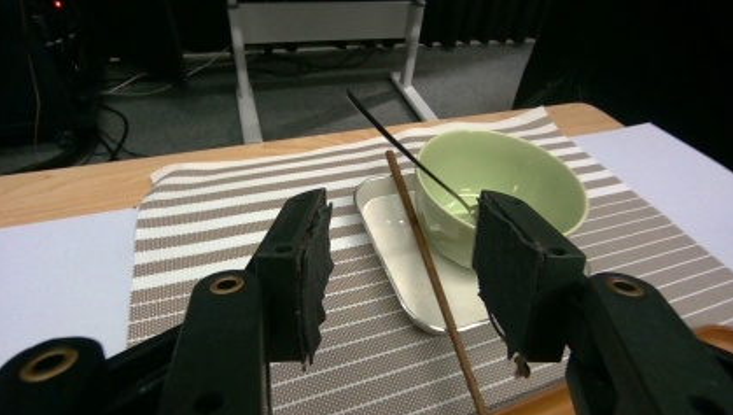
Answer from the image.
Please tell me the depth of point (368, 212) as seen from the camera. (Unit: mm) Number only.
325
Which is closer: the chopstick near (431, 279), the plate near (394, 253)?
chopstick
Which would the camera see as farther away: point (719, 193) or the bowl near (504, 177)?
point (719, 193)
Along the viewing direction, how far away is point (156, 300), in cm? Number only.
25.0
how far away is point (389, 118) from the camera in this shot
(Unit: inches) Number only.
64.1
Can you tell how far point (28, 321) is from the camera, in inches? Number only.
9.2
